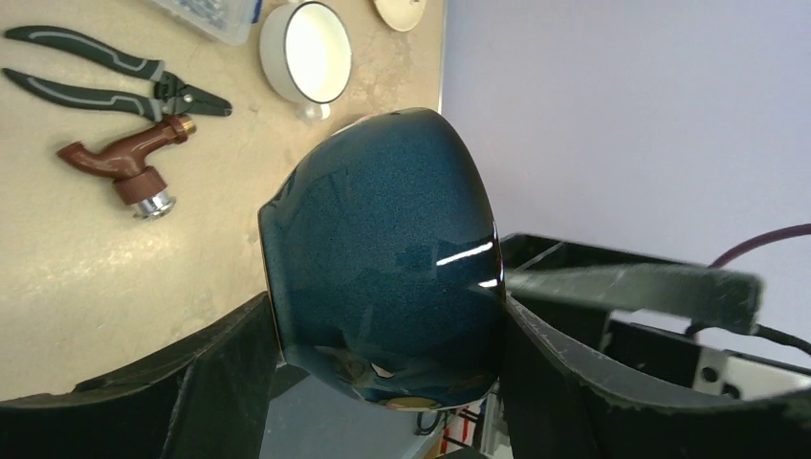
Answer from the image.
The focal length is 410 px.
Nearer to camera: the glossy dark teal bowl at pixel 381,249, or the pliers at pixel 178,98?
glossy dark teal bowl
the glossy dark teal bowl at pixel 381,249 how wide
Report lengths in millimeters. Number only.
71
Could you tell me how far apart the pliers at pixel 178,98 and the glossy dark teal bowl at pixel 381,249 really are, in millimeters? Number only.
370
